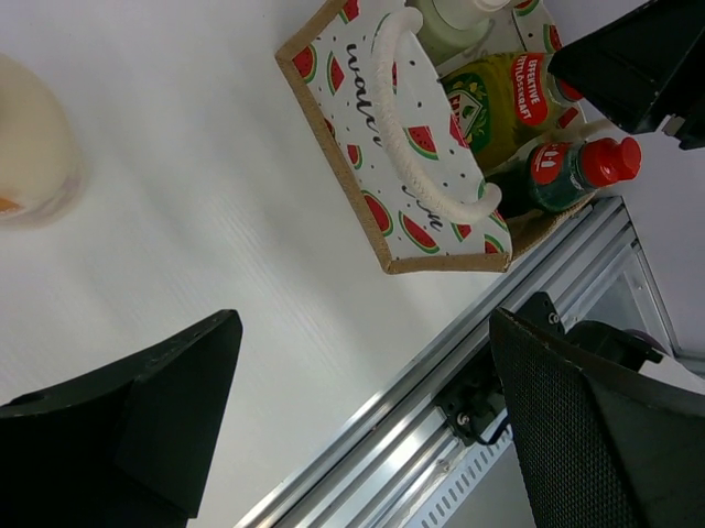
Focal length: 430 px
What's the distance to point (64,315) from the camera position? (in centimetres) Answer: Around 29.3 cm
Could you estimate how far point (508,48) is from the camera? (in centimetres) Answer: Around 34.1 cm
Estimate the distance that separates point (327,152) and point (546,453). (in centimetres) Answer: Around 33.0 cm
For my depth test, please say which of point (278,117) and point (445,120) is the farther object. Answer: Point (278,117)
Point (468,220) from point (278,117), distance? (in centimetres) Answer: Around 22.8 cm
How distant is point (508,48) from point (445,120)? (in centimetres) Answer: Around 13.2 cm
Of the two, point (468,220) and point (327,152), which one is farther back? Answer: Point (327,152)
